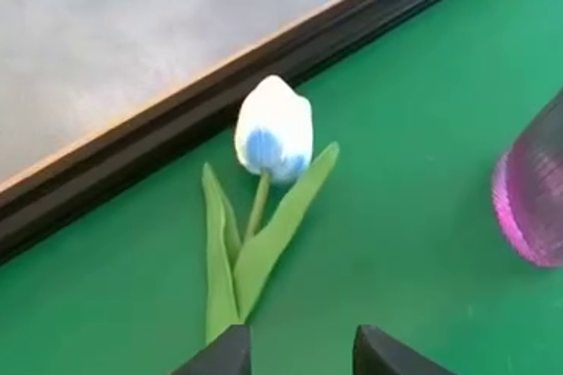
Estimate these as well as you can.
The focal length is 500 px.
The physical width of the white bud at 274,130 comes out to 0.034 metres.
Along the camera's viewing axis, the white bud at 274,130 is 0.215 metres out.
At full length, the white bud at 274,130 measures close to 0.051 metres.
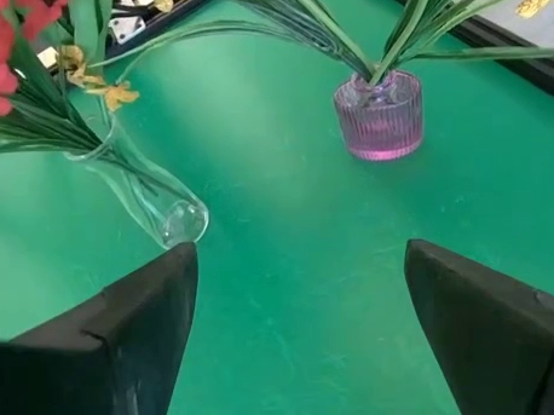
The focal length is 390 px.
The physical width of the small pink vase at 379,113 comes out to 0.068 metres.
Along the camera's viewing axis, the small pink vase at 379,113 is 0.314 metres out.
